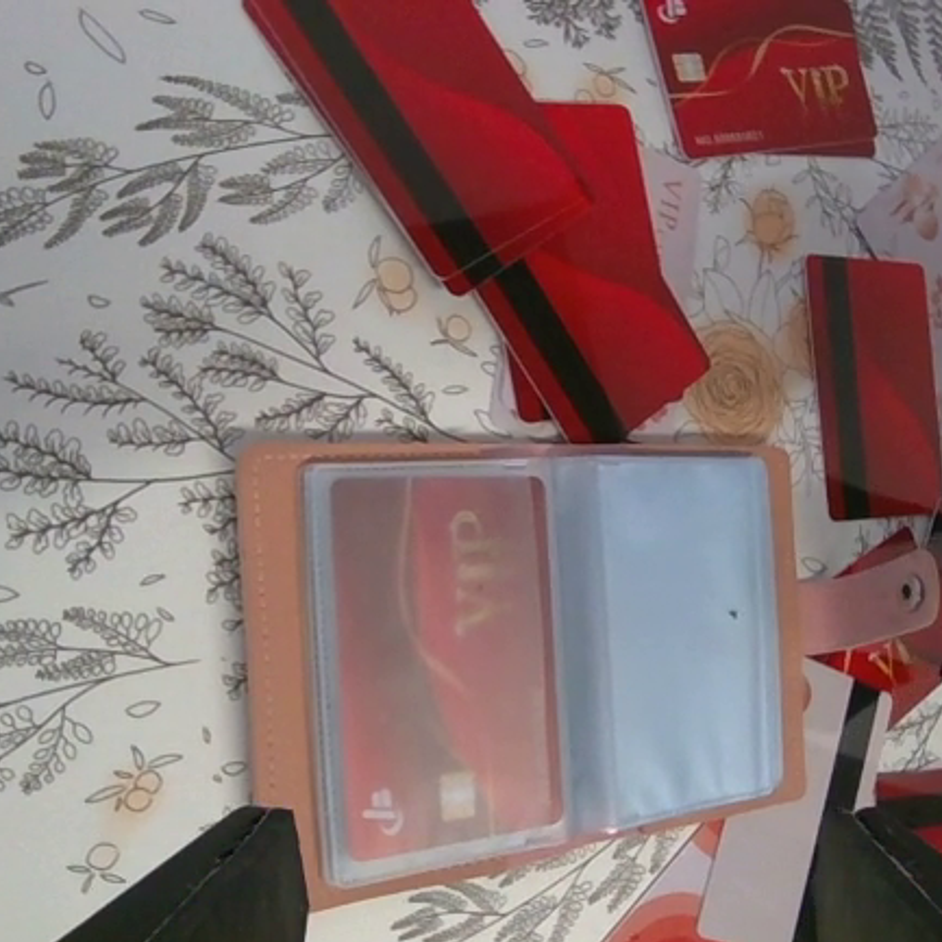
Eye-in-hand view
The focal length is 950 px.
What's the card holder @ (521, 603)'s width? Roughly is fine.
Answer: about 10 cm
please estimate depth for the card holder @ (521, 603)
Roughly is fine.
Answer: about 23 cm
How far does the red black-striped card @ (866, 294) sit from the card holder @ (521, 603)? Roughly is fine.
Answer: about 17 cm
